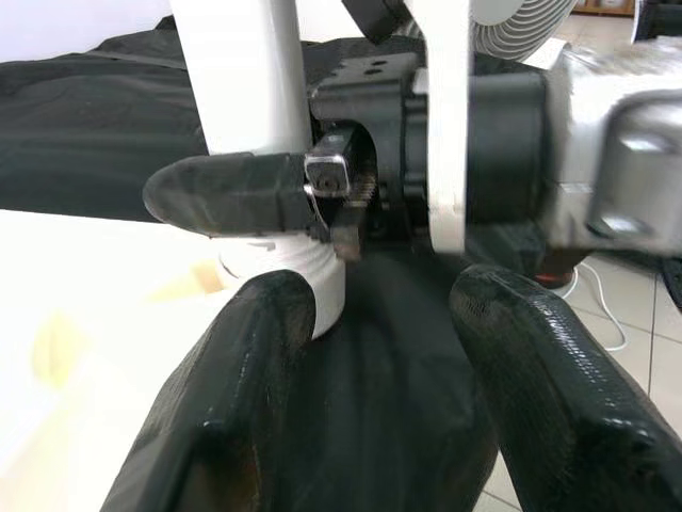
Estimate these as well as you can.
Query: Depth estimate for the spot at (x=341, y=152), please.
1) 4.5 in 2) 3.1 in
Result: 1
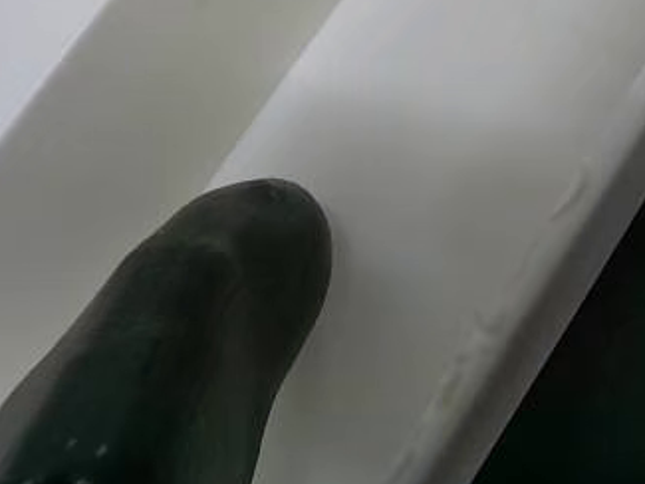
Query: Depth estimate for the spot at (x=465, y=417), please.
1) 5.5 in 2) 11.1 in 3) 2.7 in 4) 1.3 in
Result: 3
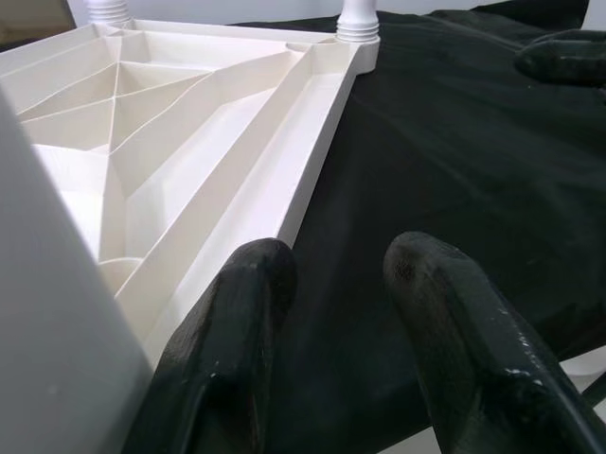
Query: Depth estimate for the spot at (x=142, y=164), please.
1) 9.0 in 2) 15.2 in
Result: 1
